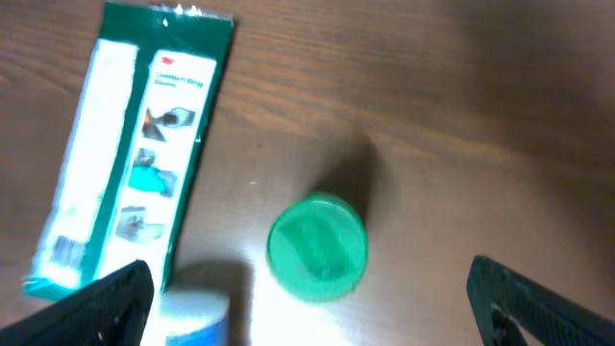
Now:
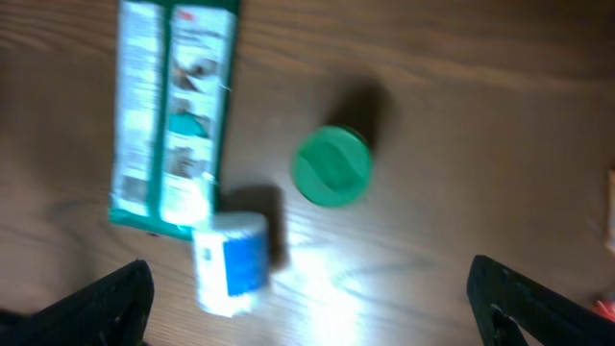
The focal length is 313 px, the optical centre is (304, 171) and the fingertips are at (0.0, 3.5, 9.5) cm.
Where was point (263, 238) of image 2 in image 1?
[222, 330]
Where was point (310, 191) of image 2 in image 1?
[287, 276]
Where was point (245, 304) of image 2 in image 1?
out of view
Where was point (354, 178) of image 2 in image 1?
[345, 265]
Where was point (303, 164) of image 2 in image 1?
[282, 241]
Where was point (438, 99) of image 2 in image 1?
[440, 176]
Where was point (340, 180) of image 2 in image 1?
[327, 266]
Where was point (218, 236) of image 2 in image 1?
[166, 327]
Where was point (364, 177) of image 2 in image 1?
[358, 266]
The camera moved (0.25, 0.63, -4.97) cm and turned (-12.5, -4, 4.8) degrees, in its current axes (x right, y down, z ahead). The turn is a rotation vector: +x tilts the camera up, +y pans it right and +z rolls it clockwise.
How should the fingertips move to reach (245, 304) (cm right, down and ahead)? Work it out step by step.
Match in image 1: out of view, so can't triangulate
Estimated depth ≈ 30.3 cm
Right of the camera = (x − centre x) × depth ÷ focal length = (245 − 304) × 30.3 ÷ 313 = -5.7 cm
Down from the camera = (y − centre y) × depth ÷ focal length = (304 − 171) × 30.3 ÷ 313 = 12.9 cm
From the fingertips = (right, down, depth) − fingertips = (-5.7, 12.9, 30.3) − (0.0, 3.5, 9.5) = (-5.7, 9.4, 20.8) cm
Between the fingers? no
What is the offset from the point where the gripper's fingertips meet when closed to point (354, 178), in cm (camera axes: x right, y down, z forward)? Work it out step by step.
Match in image 1: (345, 265)
Lens distortion: small
Without the rotation = (345, 265) rotated by (12.5, 4, -4.8) degrees = (370, 190)
Shift in x = 370 − 354 = 16 px
Pixels from centre = 370 − 304 = 66 px
Depth = (focal length × move right − pixels from centre × move ahead) ÷ shift = (313 × 0.25 − 66 × (-4.97)) ÷ 16 = (78.25 − (-328.02)) ÷ 16 = 406.27 ÷ 16 = 25.4 cm
Right of the camera = (x − centre x) × depth ÷ focal length = (354 − 304) × 25.4 ÷ 313 = 4.1 cm
Down from the camera = (y − centre y) × depth ÷ focal length = (178 − 171) × 25.4 ÷ 313 = 0.6 cm
From the fingertips = (right, down, depth) − fingertips = (4.1, 0.6, 25.4) − (0.0, 3.5, 9.5) = (4.1, -2.9, 15.9) cm
Between the fingers? no
